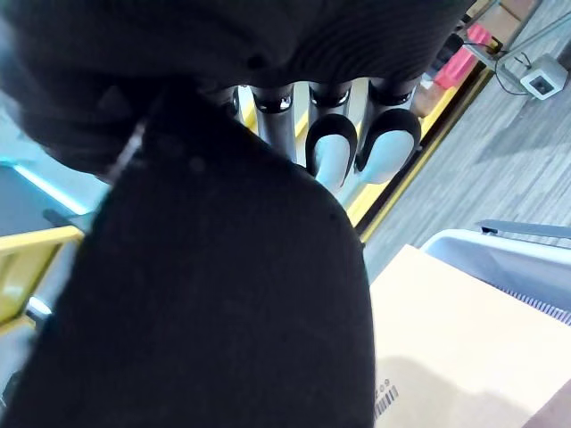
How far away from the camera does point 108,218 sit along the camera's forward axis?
0.047 metres

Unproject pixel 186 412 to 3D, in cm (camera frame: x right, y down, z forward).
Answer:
(-1.4, 2.8, 4.2)

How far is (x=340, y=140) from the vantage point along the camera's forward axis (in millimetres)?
98

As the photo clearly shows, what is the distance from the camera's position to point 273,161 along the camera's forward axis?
65mm

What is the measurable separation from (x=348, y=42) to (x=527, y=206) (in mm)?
1226

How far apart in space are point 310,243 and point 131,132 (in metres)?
0.046

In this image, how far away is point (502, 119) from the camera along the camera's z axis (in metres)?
1.396

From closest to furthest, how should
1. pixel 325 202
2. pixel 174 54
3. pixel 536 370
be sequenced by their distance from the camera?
pixel 174 54, pixel 325 202, pixel 536 370

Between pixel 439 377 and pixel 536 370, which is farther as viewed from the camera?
pixel 439 377

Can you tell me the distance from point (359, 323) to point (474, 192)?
1.508 m

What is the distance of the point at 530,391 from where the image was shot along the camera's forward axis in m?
0.185

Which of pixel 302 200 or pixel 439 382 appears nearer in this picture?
pixel 302 200

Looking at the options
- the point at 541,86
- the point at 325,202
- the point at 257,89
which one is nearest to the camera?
the point at 325,202

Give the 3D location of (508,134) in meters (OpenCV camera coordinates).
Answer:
(1.074, -0.430, 1.284)

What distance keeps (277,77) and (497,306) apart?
0.863 ft

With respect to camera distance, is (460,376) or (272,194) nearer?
(272,194)

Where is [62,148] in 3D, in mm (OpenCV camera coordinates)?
(-49, -17, 62)

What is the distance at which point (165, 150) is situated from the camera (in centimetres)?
5.5

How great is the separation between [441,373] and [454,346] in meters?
0.026

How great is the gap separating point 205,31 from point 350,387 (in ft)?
0.230

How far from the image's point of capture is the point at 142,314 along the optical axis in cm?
4.4

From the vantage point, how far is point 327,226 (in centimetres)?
6.6

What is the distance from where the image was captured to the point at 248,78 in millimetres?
56
